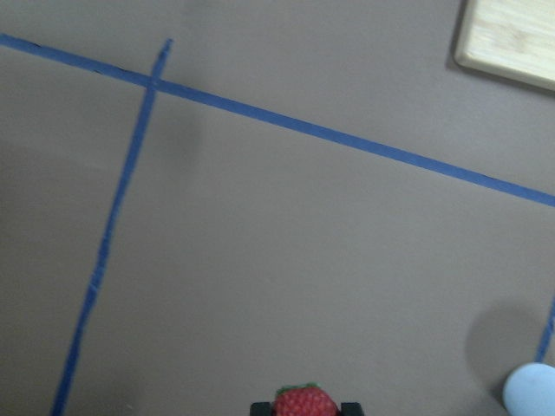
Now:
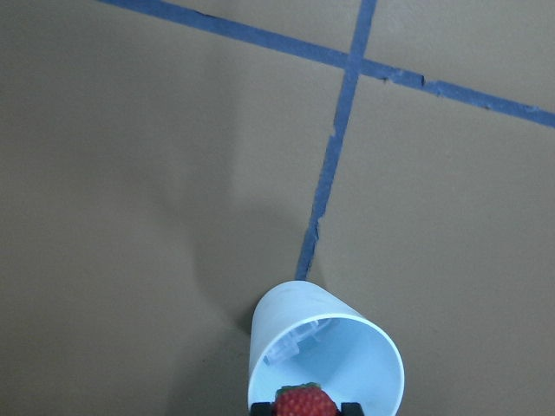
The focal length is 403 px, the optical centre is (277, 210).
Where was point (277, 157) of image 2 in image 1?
[528, 274]
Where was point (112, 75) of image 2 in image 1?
[427, 216]
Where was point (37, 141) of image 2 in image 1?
[376, 257]
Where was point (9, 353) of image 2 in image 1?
[337, 400]
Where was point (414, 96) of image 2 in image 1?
out of view
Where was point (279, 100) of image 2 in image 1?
[532, 235]
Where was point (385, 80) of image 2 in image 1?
out of view
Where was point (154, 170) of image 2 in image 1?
[446, 279]
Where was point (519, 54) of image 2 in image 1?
out of view
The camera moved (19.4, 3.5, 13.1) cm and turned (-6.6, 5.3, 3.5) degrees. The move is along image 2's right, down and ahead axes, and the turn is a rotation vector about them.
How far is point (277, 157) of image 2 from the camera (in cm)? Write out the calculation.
Match in image 1: (528, 274)
Lens distortion: small
With the camera's turn undone = (528, 274) rotated by (6.6, -5.3, -3.5) degrees = (479, 212)
Disparity in x = 479 - 277 = 202 px
Pixels from centre = 479 - 277 = 202 px
Depth = (focal length * move right - pixels from centre * move ahead) / disparity = (403 * 19.4 - 202 * 13.1) / 202 = (7818.2 - 2646.2) / 202 = 5172 / 202 = 25.6 cm
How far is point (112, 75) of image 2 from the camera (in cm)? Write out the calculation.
Match in image 1: (427, 216)
Lens distortion: small
With the camera's turn undone = (427, 216) rotated by (6.6, -5.3, -3.5) degrees = (385, 162)
Disparity in x = 385 - 112 = 273 px
Pixels from centre = 385 - 277 = 108 px
Depth = (focal length * move right - pixels from centre * move ahead) / disparity = (403 * 19.4 - 108 * 13.1) / 273 = (7818.2 - 1414.8) / 273 = 6403.4 / 273 = 23.5 cm
